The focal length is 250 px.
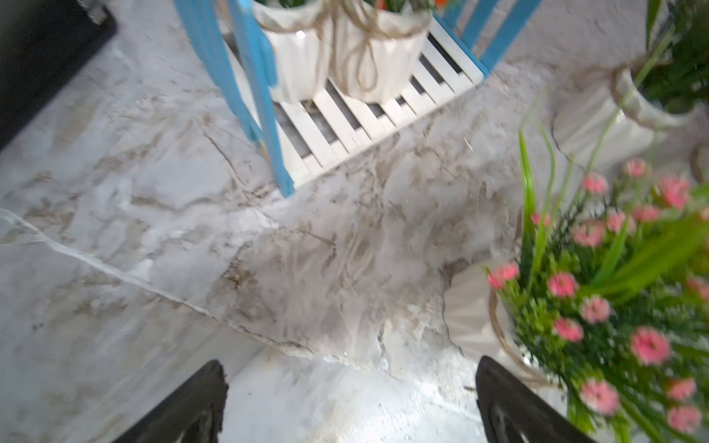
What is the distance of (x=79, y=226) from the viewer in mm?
215

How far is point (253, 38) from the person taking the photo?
11.8 centimetres

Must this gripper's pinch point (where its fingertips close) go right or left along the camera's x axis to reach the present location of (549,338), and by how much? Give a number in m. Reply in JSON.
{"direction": "right", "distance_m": 0.093}

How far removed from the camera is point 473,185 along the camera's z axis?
0.282 metres

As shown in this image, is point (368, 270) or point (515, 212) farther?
point (515, 212)

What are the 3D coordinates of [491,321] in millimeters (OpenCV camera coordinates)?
(98, 60, 172)

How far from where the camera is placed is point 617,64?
1.254 feet

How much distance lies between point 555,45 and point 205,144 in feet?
1.658

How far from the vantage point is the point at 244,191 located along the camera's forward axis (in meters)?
0.244

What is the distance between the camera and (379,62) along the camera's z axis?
0.224 metres

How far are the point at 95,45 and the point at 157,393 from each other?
326 mm

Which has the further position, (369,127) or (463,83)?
(463,83)

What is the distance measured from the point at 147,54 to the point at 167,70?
0.030 metres

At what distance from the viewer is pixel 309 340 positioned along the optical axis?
215mm

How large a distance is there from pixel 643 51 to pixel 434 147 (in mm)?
429

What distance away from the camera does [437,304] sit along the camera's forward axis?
9.42 inches

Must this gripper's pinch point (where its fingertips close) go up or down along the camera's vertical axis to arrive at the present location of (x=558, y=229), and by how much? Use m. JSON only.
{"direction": "up", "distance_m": 0.051}

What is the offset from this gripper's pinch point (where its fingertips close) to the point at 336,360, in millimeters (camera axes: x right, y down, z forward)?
(-13, 54, 118)

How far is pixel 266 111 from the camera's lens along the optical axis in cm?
15.6

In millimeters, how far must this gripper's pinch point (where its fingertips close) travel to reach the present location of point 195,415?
51

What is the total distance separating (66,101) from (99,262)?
164 millimetres

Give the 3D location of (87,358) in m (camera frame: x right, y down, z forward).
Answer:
(-0.202, 0.092, 0.190)

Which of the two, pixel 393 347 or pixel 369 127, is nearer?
pixel 393 347

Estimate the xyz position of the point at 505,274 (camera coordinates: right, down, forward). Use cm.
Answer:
(7.7, 2.1, 12.3)

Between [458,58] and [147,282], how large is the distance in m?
0.402
